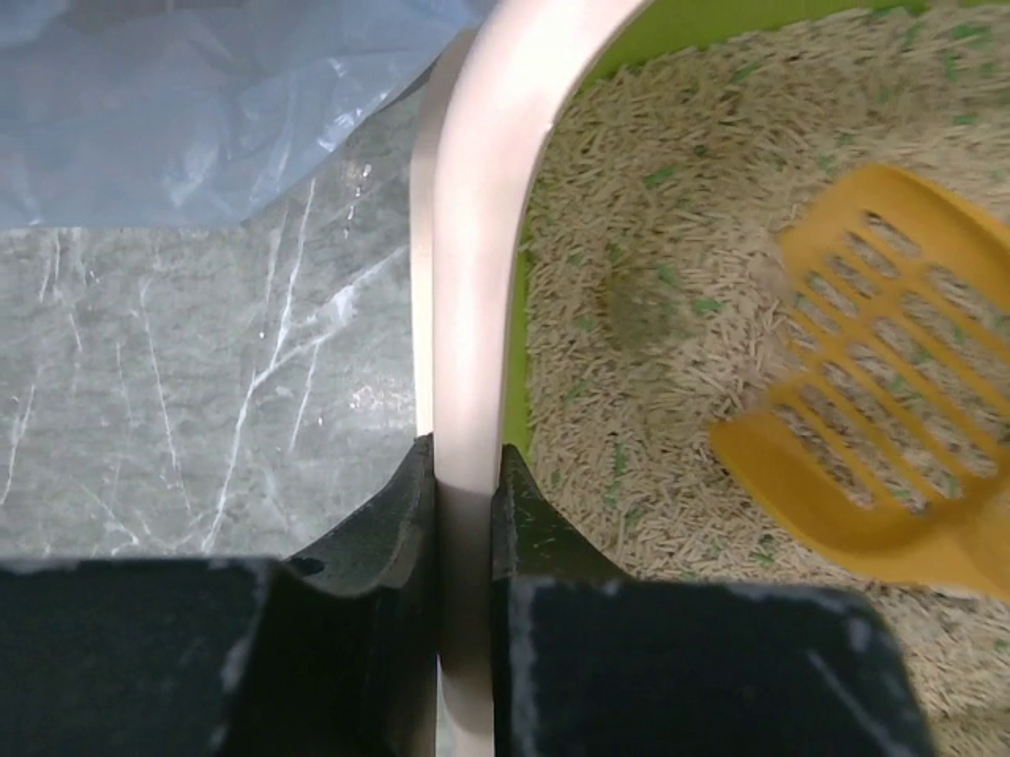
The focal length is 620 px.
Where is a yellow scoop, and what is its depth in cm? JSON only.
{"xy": [868, 456], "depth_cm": 20.7}
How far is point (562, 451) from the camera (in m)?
0.252
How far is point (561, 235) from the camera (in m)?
0.233
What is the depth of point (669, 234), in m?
0.227
